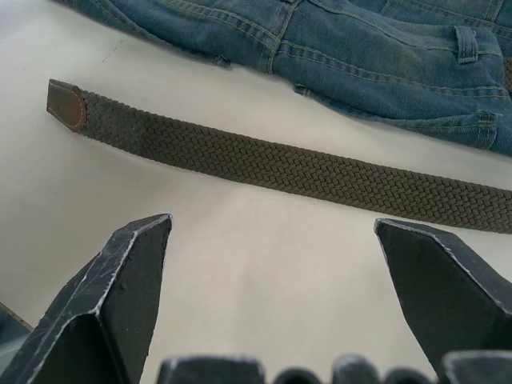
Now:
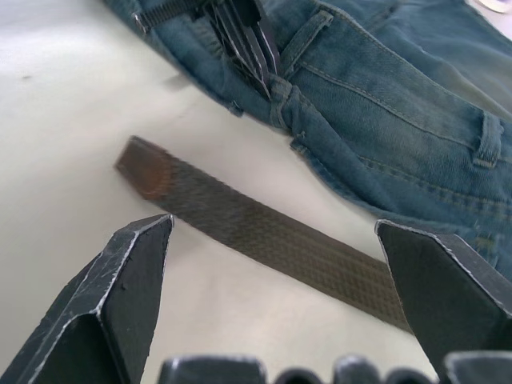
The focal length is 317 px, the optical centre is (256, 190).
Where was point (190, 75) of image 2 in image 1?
[106, 26]
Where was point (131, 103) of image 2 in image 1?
[57, 59]
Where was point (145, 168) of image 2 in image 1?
[67, 106]
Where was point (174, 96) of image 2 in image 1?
[95, 46]
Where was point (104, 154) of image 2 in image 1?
[37, 103]
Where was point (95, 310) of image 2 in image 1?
on the gripper
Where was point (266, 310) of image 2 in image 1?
[180, 199]
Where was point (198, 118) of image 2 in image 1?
[117, 61]
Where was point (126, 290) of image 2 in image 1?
on the gripper
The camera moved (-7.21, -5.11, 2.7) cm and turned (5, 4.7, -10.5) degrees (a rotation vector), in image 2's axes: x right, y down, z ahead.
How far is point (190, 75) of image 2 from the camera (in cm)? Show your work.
Match in image 1: (106, 26)
Lens distortion: small
Corrected for the turn = (106, 26) rotated by (-5, -4.7, 10.5) degrees = (111, 28)
Disparity in x = 111 - 190 = -79 px
Pixels from centre = 111 - 256 = -145 px
Depth = (focal length * move right - pixels from centre * move ahead) / disparity = (317 * (-7.21) - (-145) * 2.7) / (-79) = (-2285.57 - (-391.5)) / (-79) = -1894.07 / (-79) = 24.0 cm
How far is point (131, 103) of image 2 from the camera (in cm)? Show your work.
Match in image 1: (57, 59)
Lens distortion: small
Corrected for the turn = (57, 59) rotated by (-5, -4.7, 10.5) degrees = (53, 48)
Disparity in x = 53 - 131 = -78 px
Pixels from centre = 53 - 256 = -203 px
Depth = (focal length * move right - pixels from centre * move ahead) / disparity = (317 * (-7.21) - (-203) * 2.7) / (-78) = (-2285.57 - (-548.1)) / (-78) = -1737.47 / (-78) = 22.3 cm
